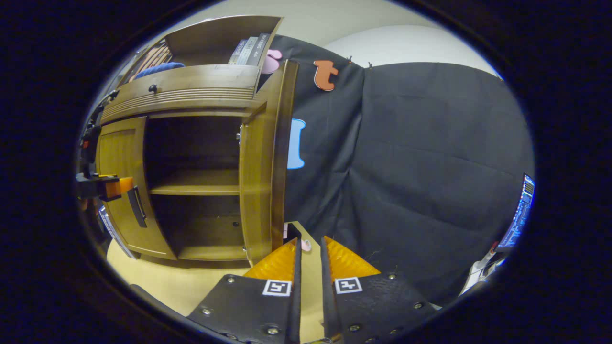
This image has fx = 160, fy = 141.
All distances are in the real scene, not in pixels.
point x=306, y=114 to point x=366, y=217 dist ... 0.79 m
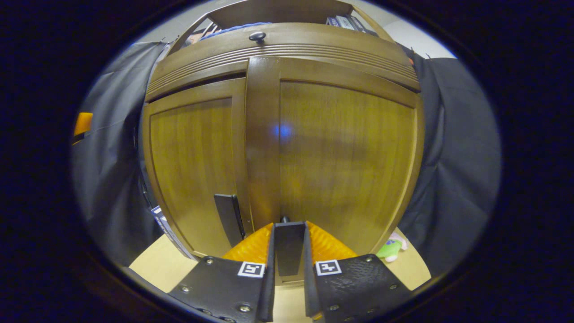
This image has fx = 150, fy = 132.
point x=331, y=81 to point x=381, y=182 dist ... 0.14 m
